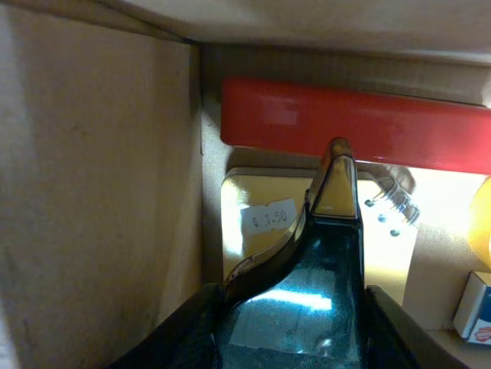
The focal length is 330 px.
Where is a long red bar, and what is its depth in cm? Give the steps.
Pixel: (282, 117)
Edge pixels: (382, 162), (389, 95)
Size in pixels = √((389 − 382)² + (162 − 95)²) = 67 px
Actual size ≈ 2.0 cm
Distance from the camera = focal length × actual size / size in pixels = 330 × 2.0 / 67 = 9.9 cm
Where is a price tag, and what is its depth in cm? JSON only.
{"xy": [273, 216], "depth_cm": 13.2}
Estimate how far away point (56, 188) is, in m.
0.044
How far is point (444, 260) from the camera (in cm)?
15.7
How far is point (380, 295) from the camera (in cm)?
8.4
